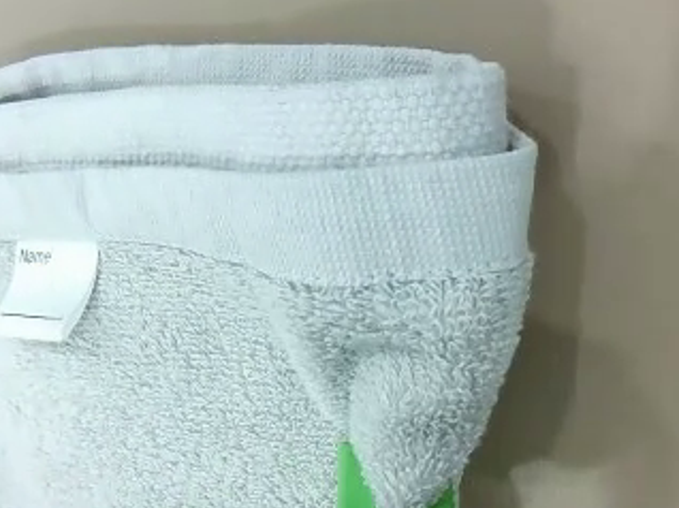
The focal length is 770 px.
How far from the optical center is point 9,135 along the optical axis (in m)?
0.18

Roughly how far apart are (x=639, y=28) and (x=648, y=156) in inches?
0.93

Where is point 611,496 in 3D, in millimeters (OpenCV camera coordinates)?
(56, 50, 148)

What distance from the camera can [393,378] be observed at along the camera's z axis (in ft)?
0.42

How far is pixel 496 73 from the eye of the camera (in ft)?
0.40

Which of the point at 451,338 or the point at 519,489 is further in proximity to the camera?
the point at 519,489

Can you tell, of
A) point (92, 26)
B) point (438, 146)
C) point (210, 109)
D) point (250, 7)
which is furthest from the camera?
point (92, 26)

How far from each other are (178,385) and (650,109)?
0.362ft

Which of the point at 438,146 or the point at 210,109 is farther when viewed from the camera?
the point at 210,109

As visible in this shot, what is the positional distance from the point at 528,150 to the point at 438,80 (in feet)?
0.06

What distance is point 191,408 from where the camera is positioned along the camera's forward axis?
0.532 feet

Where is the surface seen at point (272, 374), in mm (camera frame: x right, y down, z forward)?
(-13, 24, 151)

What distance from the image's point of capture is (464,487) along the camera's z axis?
16.5 centimetres

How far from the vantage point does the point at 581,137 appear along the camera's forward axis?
138 millimetres

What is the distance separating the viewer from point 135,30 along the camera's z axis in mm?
185

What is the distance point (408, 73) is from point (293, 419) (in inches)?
2.77

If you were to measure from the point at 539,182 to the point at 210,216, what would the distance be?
0.06 meters

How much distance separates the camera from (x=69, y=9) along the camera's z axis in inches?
7.65

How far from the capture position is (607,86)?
13.4 cm

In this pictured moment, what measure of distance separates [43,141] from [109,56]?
0.03 meters

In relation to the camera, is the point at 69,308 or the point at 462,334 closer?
the point at 462,334

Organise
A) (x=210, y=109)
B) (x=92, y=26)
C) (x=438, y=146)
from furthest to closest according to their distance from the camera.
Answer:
(x=92, y=26) → (x=210, y=109) → (x=438, y=146)

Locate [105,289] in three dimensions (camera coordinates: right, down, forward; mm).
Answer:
(-52, 8, 167)
